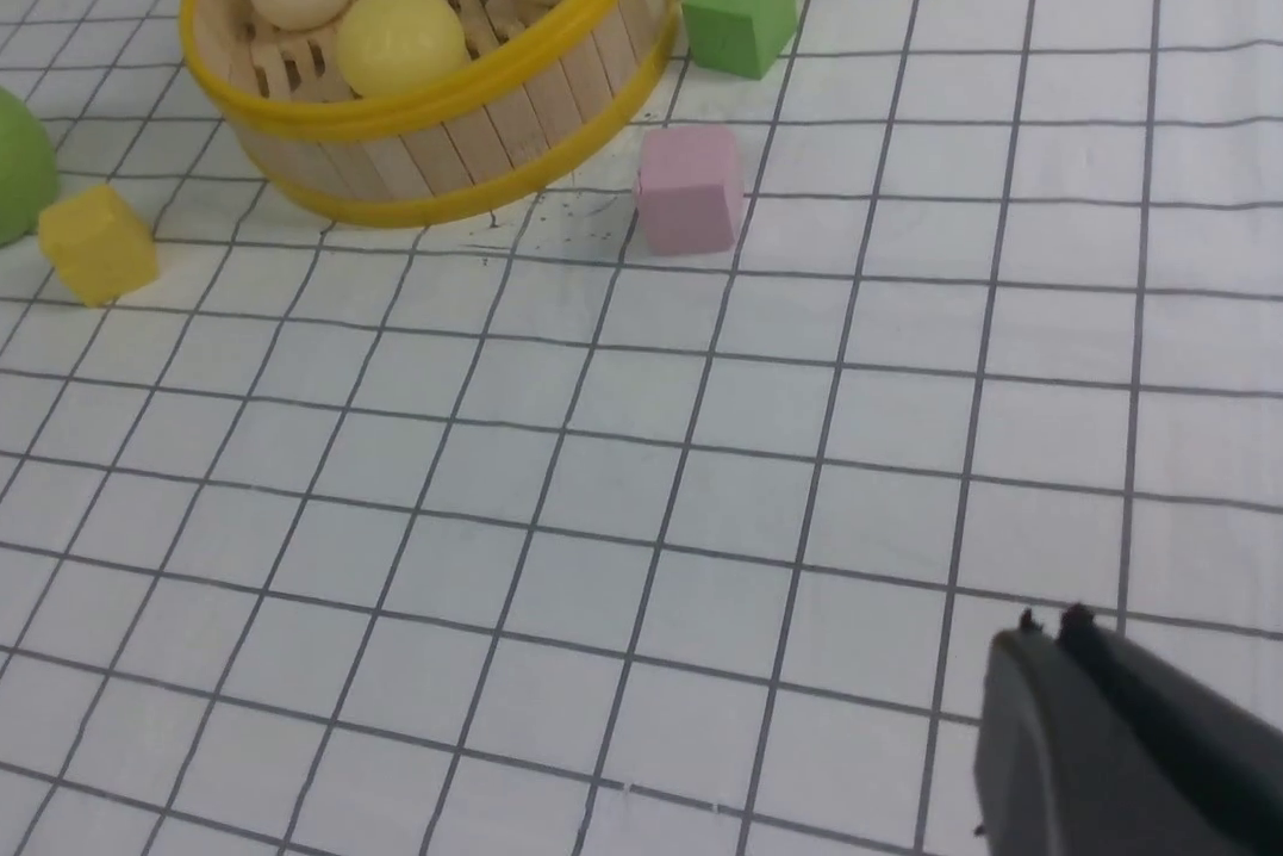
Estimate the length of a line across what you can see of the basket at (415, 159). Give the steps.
Real size ≈ 17.7 cm
Edge pixels: (222, 113), (634, 113)
Size in pixels = 634 − 222 = 412 px
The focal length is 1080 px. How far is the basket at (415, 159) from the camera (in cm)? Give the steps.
Distance from the camera = focal length × real size ÷ size in pixels = 1080 × 17.7 ÷ 412 = 46.4 cm
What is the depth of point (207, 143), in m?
0.55
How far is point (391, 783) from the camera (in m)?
0.35
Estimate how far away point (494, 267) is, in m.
0.46
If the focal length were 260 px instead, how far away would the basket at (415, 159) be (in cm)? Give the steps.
Distance from the camera = focal length × real size ÷ size in pixels = 260 × 17.7 ÷ 412 = 11.2 cm
